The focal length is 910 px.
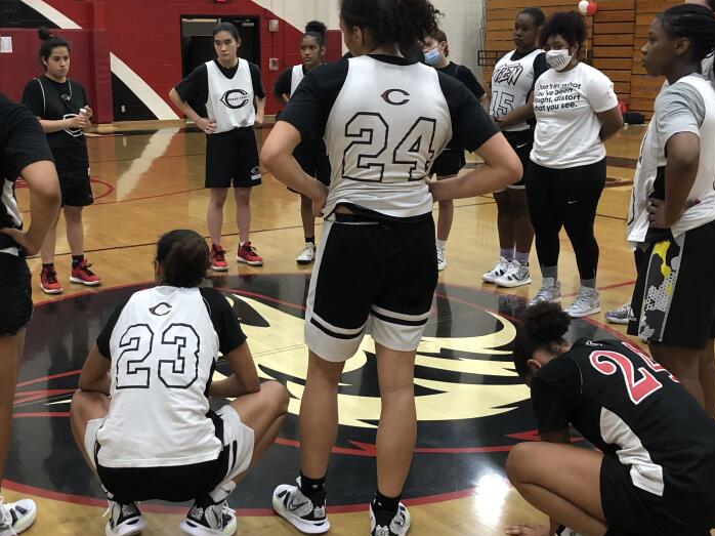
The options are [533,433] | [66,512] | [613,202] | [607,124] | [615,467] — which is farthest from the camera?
[613,202]

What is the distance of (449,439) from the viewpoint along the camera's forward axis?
3.99 metres

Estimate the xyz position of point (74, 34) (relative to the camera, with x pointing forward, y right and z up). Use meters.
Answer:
(16.43, -5.22, 4.30)

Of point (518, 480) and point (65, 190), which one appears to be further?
point (65, 190)

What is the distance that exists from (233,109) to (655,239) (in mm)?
3942

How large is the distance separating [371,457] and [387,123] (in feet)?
5.09

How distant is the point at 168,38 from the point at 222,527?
625 inches

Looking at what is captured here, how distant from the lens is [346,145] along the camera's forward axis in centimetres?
291

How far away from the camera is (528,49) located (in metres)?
6.29

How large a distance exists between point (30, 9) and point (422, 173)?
14.9m

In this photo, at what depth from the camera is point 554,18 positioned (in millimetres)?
5574

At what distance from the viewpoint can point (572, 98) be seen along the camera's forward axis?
5.72 meters

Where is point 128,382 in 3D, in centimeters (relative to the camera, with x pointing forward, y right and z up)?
(280, -71, -36)

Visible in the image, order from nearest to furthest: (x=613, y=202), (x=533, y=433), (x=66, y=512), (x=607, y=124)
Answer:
1. (x=66, y=512)
2. (x=533, y=433)
3. (x=607, y=124)
4. (x=613, y=202)

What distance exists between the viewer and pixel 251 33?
1859 cm

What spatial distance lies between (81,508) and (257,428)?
759 mm

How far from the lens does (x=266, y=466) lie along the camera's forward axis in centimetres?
371

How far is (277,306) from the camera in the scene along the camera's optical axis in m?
5.87

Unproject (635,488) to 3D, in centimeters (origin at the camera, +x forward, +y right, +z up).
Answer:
(266, 79, -63)

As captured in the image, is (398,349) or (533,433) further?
(533,433)

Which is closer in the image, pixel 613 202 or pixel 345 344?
pixel 345 344

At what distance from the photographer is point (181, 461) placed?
111 inches

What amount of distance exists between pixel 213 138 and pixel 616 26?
13.7m
